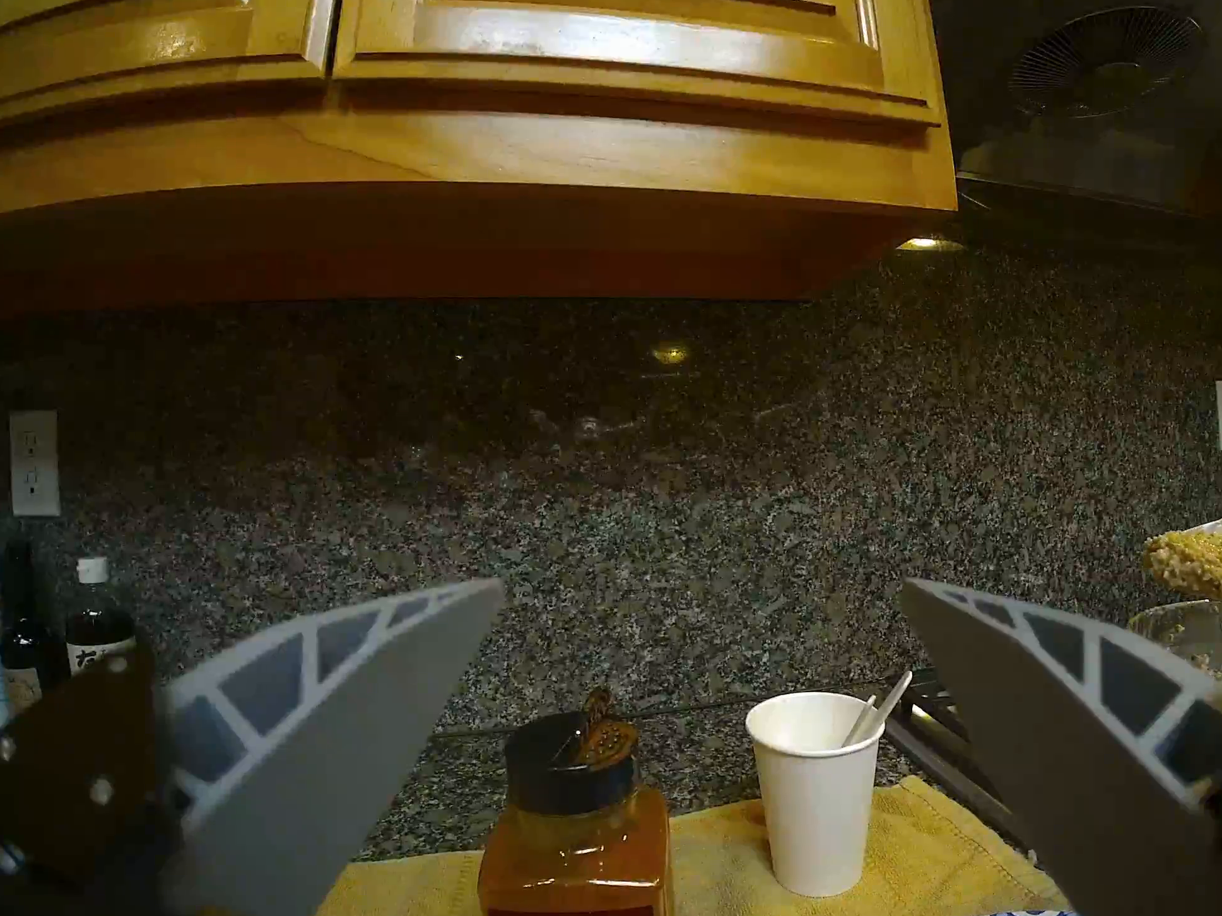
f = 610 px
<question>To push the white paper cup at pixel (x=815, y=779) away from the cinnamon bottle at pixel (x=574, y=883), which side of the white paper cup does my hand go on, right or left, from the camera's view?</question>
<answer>left</answer>
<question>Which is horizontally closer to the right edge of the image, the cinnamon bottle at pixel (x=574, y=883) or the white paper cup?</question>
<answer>the white paper cup</answer>
